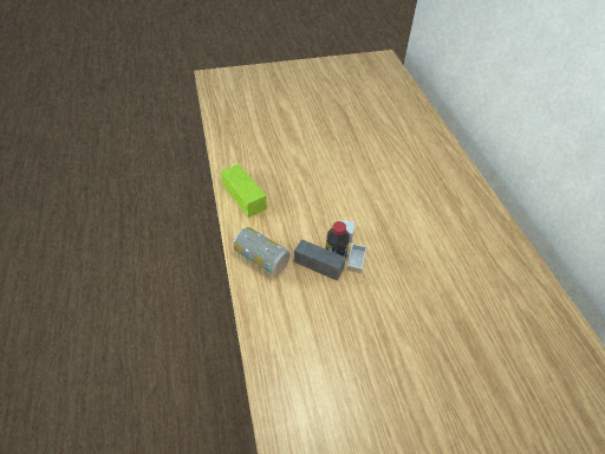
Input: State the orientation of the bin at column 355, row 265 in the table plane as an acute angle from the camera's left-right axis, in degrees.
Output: approx. 75°
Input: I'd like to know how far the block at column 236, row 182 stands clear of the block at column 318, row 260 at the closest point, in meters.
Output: approx. 0.160 m
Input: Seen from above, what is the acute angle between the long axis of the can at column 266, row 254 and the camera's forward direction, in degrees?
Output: approx. 56°
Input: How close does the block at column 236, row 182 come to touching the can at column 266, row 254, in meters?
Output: approx. 0.070 m
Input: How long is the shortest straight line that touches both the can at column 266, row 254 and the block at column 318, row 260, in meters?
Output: approx. 0.010 m
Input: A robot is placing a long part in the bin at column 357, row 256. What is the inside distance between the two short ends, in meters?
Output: approx. 0.062 m
